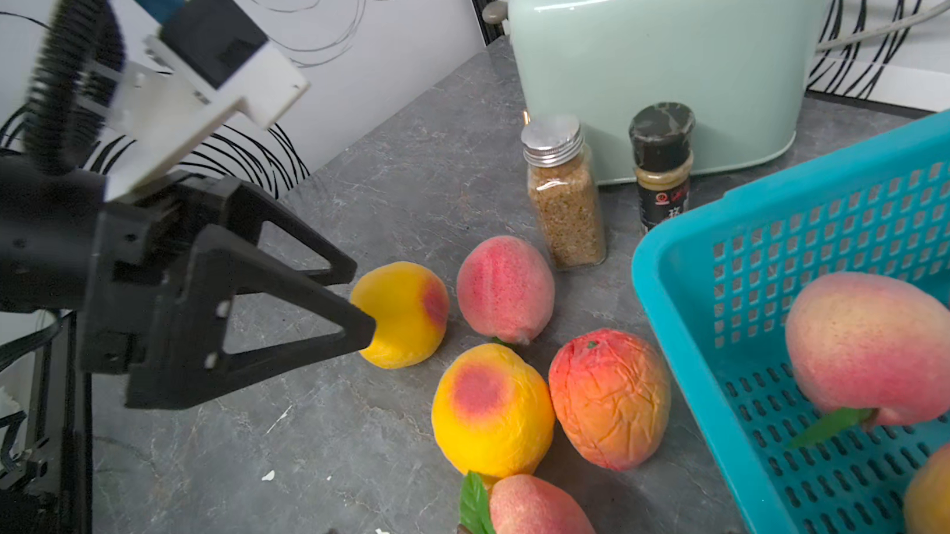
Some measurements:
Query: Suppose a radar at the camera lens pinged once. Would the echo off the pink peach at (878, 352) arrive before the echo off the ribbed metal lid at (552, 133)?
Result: yes
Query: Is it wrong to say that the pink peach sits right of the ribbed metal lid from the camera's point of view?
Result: no
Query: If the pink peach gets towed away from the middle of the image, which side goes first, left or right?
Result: right
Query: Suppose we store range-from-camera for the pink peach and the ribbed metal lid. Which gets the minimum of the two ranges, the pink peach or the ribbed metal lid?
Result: the pink peach
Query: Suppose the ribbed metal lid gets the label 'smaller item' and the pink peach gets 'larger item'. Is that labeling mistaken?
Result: no
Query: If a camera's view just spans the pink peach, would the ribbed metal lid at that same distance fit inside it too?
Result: yes
